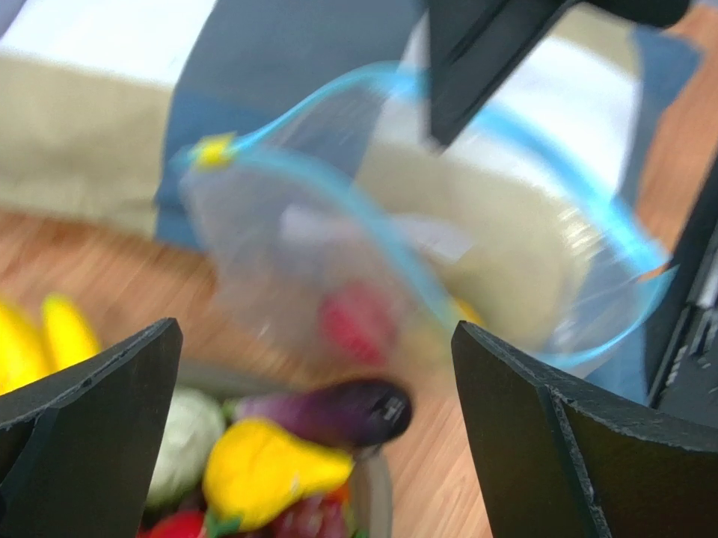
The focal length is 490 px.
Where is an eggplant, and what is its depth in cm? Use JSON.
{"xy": [353, 413], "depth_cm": 30.1}
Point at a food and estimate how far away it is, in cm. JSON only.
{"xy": [270, 469], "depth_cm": 29.9}
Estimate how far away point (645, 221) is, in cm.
50.6
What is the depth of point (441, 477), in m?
0.423
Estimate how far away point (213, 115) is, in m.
0.388
